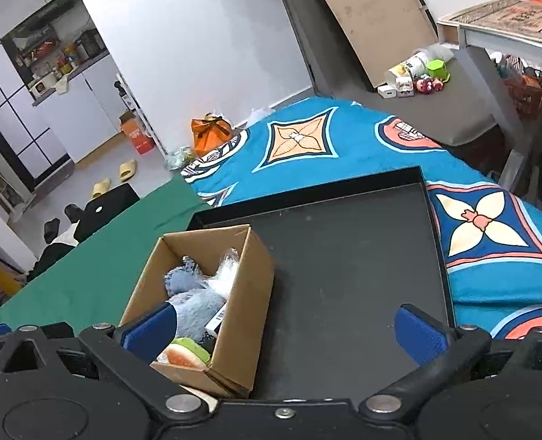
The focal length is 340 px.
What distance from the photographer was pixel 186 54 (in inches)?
58.76

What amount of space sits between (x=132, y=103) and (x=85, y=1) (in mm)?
693

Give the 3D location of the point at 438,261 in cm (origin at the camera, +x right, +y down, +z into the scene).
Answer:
(21.1, 5.2, 39.3)

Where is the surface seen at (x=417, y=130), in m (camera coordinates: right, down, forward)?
(0.298, -0.185, 0.635)

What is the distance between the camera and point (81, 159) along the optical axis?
2621mm

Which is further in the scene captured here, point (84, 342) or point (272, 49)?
point (272, 49)

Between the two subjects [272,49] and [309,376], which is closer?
[309,376]

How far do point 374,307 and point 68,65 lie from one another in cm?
308.4

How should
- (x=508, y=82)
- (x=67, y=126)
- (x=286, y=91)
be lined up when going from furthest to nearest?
(x=67, y=126) → (x=286, y=91) → (x=508, y=82)

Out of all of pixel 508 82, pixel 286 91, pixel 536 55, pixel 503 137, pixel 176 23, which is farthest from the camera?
pixel 286 91

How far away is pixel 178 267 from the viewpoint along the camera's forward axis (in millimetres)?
476

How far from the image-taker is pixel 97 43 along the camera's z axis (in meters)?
2.33

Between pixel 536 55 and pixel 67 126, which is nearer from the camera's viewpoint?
pixel 536 55

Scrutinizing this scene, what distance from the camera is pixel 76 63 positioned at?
236.8 centimetres

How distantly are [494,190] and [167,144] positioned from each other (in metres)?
1.57

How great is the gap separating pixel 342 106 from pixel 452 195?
15.82 inches

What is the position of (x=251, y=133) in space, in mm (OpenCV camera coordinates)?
(-48, -215, 825)

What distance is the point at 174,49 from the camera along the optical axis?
1460 mm

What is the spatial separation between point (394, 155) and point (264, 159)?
0.28 m

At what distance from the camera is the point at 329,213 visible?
524 millimetres

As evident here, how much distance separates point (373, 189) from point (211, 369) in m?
0.36

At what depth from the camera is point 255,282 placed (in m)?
0.40

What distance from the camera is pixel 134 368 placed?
0.07m
